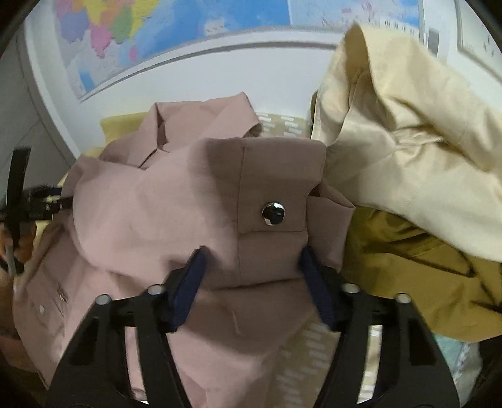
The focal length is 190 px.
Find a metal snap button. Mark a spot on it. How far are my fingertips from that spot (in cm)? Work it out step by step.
Where the fingertips would meet: pixel (253, 257), depth ≈ 12.9 cm
Metal snap button: pixel (274, 213), depth ≈ 10.8 cm
Forward = object depth - fingertip depth = 10.8 - 12.9 = -2.1 cm
Right of the fingertips ≈ 1.2 cm
Down from the fingertips ≈ -3.1 cm
Straight-line distance = √(forward² + right² + down²) = √((-2.1)² + 1.2² + (-3.1)²) = 3.9 cm
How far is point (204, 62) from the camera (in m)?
0.211
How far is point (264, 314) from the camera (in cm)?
10.8
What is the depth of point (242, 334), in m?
0.101
